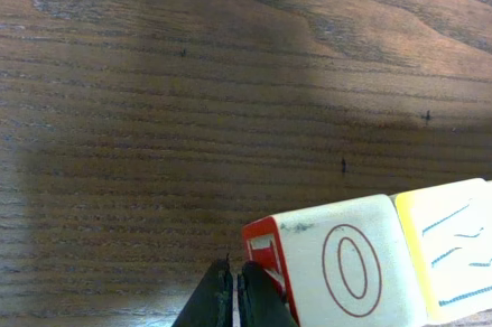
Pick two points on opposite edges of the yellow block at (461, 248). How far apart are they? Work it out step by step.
Physical size ≈ 2.9 cm
Endpoints: (443, 185), (480, 310)
Apparent size = √((480 - 443)² + (310 - 185)²) = 130 px
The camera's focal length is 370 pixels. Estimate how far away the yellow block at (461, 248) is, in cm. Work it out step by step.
Distance = focal length × physical size / apparent size = 370 × 2.9 / 130 = 8.3 cm
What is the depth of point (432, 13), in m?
0.131
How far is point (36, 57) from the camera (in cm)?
9.5
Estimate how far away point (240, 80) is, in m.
0.111
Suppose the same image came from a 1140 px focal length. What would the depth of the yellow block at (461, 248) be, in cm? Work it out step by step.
Distance = focal length × physical size / apparent size = 1140 × 2.9 / 130 = 25.4 cm
